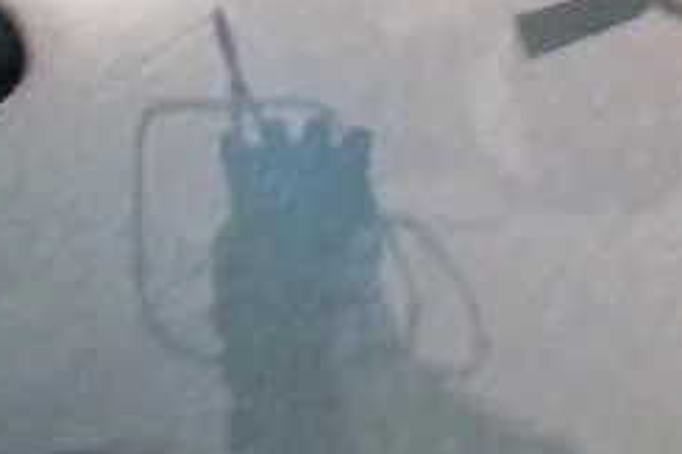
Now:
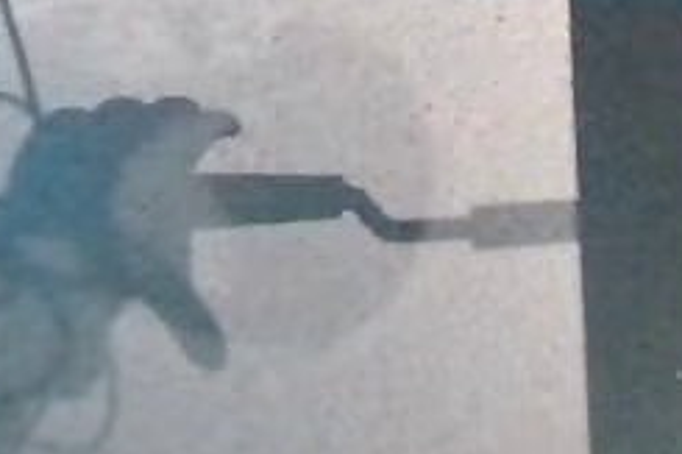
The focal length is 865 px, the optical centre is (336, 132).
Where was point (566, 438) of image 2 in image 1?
out of view
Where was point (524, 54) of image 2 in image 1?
out of view
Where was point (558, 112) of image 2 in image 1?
out of view
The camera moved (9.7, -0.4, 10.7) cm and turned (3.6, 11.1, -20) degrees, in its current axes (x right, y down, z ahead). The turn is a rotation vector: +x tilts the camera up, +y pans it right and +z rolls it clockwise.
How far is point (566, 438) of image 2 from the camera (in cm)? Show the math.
In image 1: out of view, so can't triangulate
Depth ≈ 47.5 cm
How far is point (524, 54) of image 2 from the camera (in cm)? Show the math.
In image 1: out of view, so can't triangulate
Depth ≈ 48.1 cm
